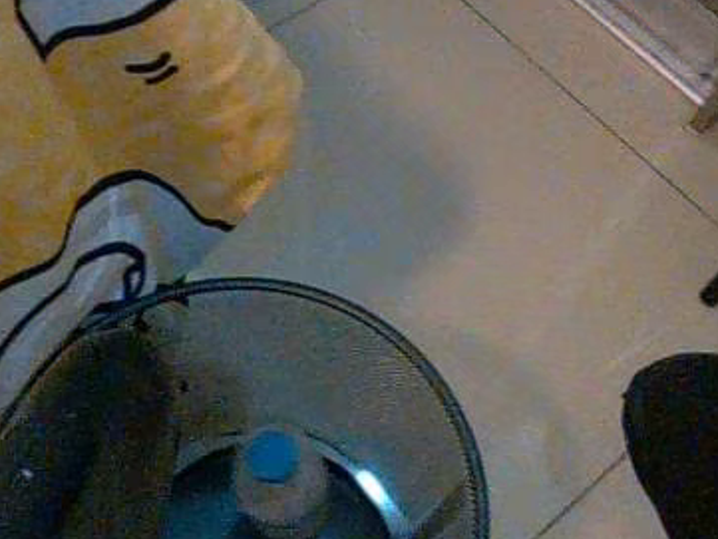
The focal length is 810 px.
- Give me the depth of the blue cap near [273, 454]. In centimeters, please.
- 49.4 cm
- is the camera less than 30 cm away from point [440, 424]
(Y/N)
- N
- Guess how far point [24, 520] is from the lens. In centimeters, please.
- 6.2 cm
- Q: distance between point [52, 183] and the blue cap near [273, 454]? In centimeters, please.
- 22.1 cm
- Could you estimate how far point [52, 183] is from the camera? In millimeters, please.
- 353 mm
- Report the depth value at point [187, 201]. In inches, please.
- 16.9 in
